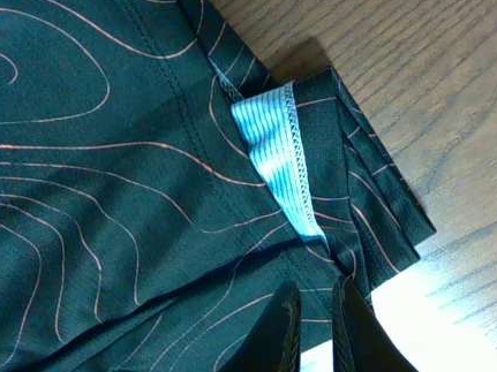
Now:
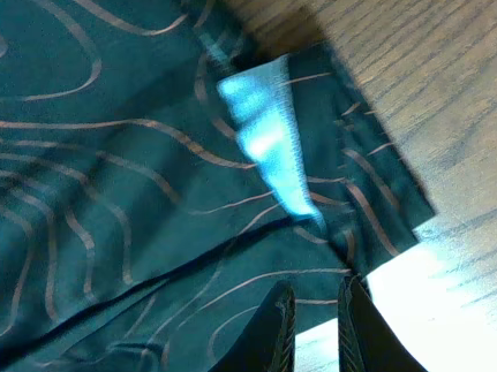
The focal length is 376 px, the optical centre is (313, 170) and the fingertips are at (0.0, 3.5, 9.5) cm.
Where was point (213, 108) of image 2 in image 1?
[223, 130]
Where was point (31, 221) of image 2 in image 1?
[39, 244]
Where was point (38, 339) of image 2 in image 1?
[41, 361]
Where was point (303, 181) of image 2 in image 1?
[308, 200]
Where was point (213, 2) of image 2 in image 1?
[224, 30]
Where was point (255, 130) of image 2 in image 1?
[264, 151]
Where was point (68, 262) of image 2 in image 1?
[77, 282]
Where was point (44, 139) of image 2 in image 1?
[52, 162]
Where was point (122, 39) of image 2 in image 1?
[134, 64]
